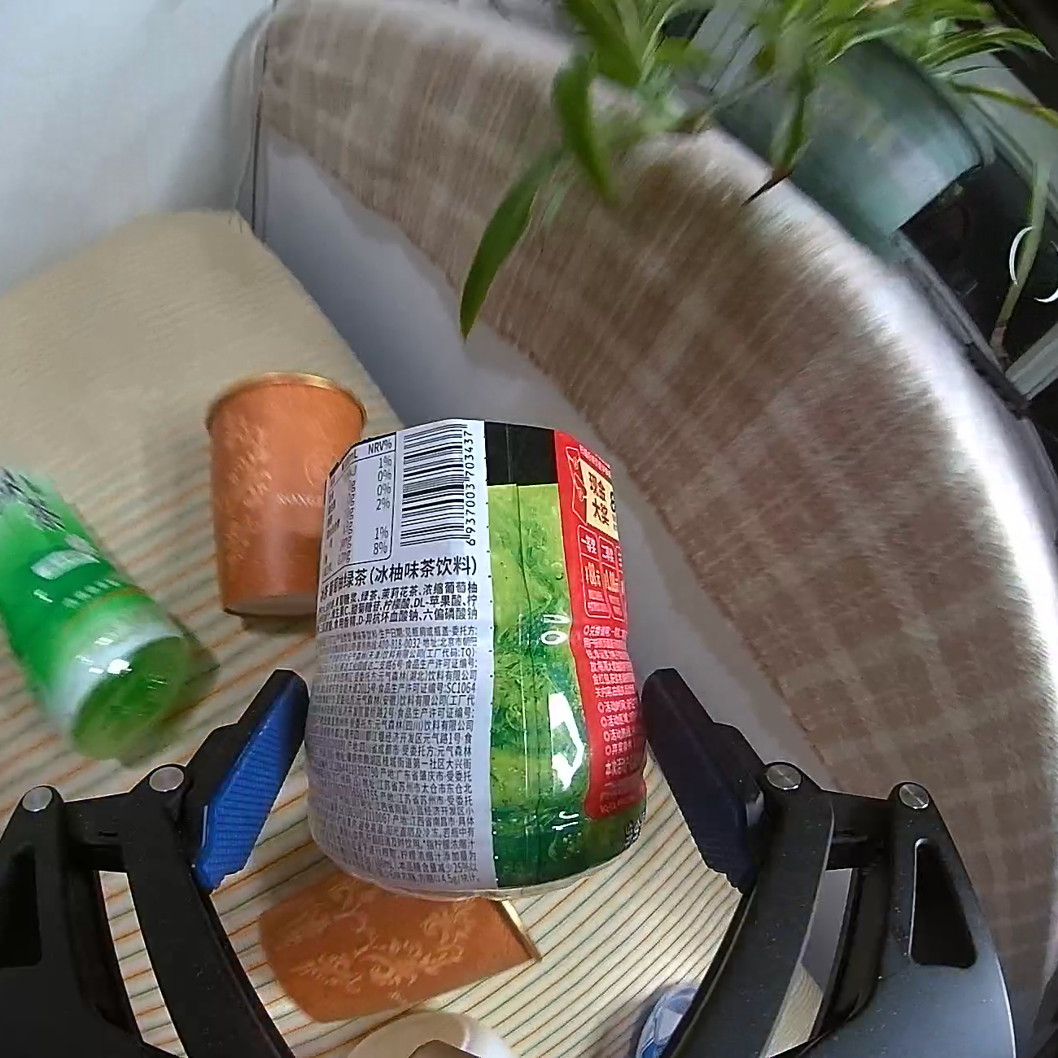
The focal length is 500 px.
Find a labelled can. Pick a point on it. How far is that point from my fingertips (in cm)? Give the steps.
Where the fingertips would meet: pixel (478, 678), depth ≈ 12.9 cm
Labelled can: pixel (474, 740), depth ≈ 7.8 cm
Ahead = object depth - fingertip depth = 7.8 - 12.9 = -5.1 cm
Right of the fingertips ≈ -0.1 cm
Down from the fingertips ≈ -0.4 cm
Total distance = sqrt(ahead^2 + right^2 + down^2) = sqrt((-5.1)^2 + (-0.1)^2 + (-0.4)^2) = 5.1 cm
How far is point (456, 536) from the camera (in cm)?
9.1
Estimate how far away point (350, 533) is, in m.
0.10
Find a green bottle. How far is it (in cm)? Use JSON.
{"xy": [107, 666], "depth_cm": 11.9}
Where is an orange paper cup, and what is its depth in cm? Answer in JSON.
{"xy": [279, 431], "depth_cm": 16.6}
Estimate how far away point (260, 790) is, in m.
0.08
